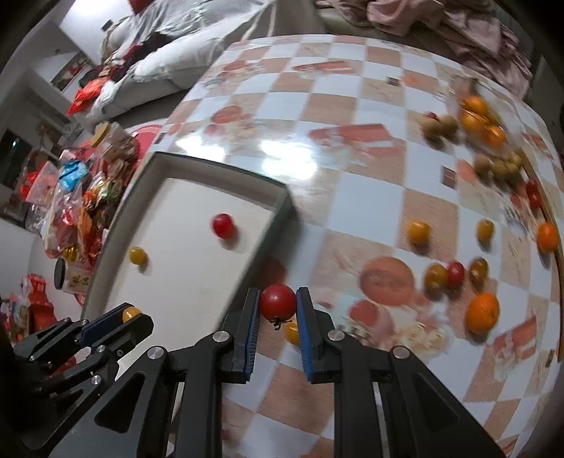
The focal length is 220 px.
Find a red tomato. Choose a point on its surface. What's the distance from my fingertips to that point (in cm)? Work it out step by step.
Where the fingertips would meet: pixel (278, 300), depth ≈ 12.9 cm
Red tomato: pixel (279, 304), depth ≈ 10.4 cm
Forward = object depth − fingertip depth = 10.4 − 12.9 = -2.5 cm
Right of the fingertips ≈ 0.0 cm
Down from the fingertips ≈ -0.5 cm
Straight-line distance = √(forward² + right² + down²) = √((-2.5)² + 0.0² + (-0.5)²) = 2.5 cm
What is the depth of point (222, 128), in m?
0.269
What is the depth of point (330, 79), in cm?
25.0
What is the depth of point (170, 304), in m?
0.207
